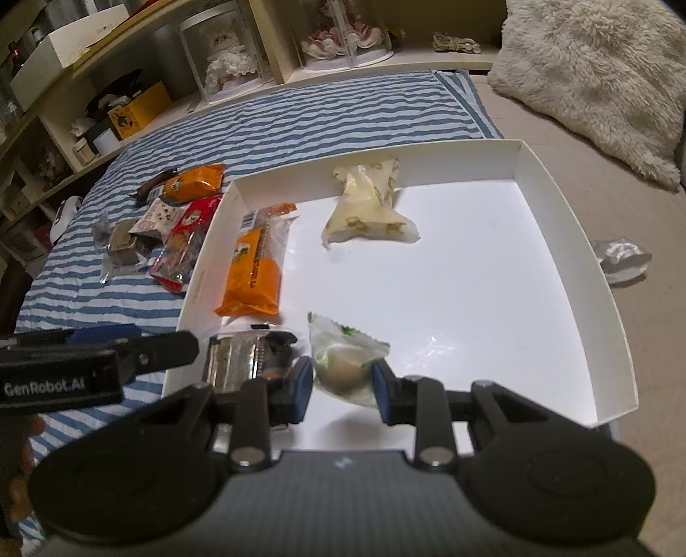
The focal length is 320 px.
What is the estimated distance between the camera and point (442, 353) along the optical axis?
0.730 ft

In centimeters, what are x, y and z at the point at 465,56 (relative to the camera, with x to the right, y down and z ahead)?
(24.7, -47.4, 47.8)

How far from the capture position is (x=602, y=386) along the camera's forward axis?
16.3 centimetres

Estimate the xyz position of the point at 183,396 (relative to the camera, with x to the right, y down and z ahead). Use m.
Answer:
(-0.045, 0.030, 0.079)

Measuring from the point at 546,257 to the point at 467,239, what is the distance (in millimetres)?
77

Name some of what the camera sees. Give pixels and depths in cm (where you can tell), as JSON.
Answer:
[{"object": "white shallow tray", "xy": [570, 223], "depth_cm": 20.7}, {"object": "clear-wrapped brown snack", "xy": [240, 360]}, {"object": "small green-white packet", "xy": [343, 364], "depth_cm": 13.2}, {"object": "cream packet", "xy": [369, 206], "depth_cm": 27.4}, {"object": "crumpled white wrapper", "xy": [622, 257]}, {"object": "orange packet", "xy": [253, 270], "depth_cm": 26.5}]

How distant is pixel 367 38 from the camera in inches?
18.83

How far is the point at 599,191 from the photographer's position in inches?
11.20

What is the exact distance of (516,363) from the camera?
0.204 metres

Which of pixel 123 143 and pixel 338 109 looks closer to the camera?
pixel 338 109

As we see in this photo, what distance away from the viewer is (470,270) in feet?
0.835

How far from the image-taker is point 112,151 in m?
0.632

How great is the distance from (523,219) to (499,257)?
6.0 centimetres

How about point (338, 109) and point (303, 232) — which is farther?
point (338, 109)

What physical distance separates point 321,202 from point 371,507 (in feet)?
1.063

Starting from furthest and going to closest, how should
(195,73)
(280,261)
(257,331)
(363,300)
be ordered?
1. (195,73)
2. (280,261)
3. (363,300)
4. (257,331)

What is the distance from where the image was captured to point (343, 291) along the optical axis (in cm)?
26.9

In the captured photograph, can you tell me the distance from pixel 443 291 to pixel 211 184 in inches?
12.39
